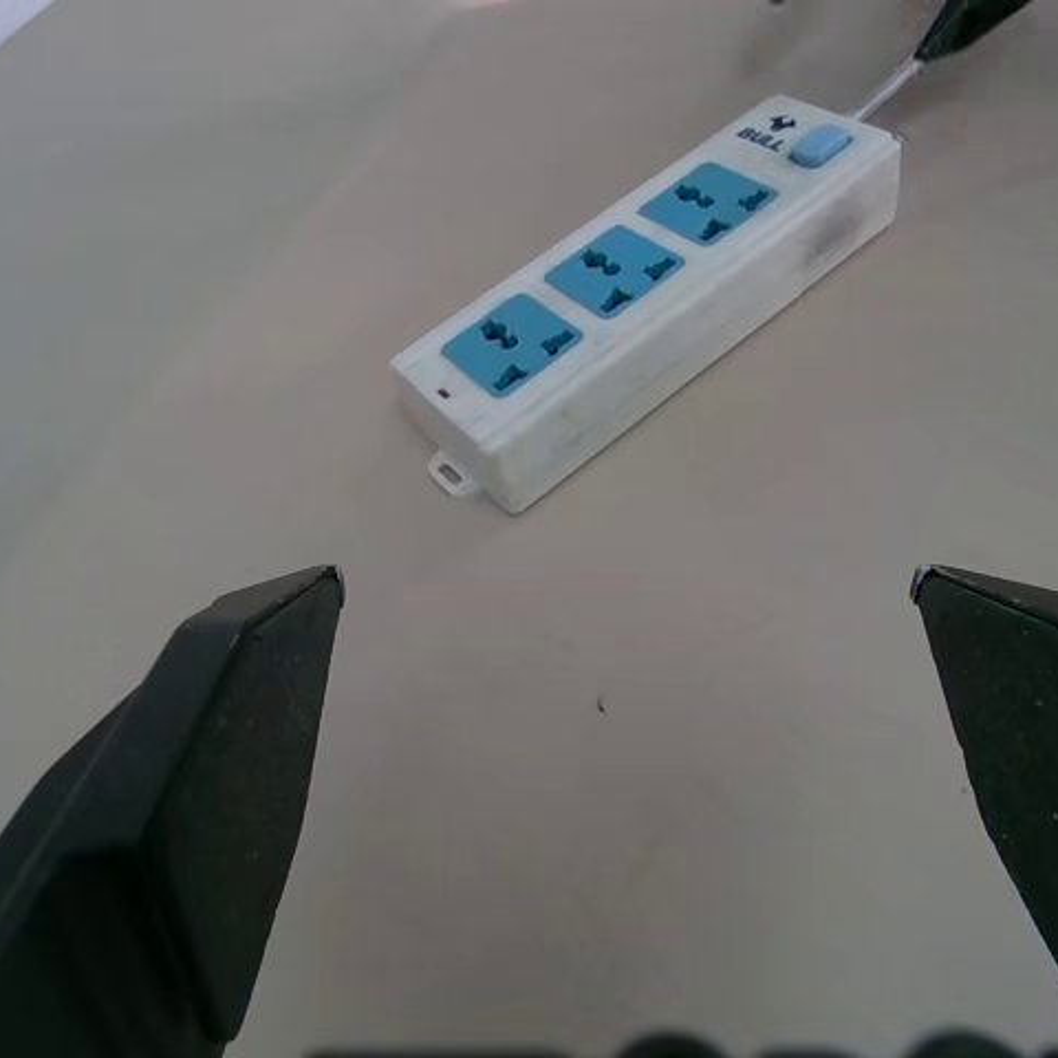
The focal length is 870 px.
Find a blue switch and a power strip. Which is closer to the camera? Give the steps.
Blue switch: at (825, 142), depth ~ 27.4 cm
Power strip: at (532, 380), depth ~ 24.8 cm
Comparison: 24.8 < 27.4
Closer: power strip
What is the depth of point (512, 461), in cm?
24.6
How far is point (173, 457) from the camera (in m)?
0.299
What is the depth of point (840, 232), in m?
0.280
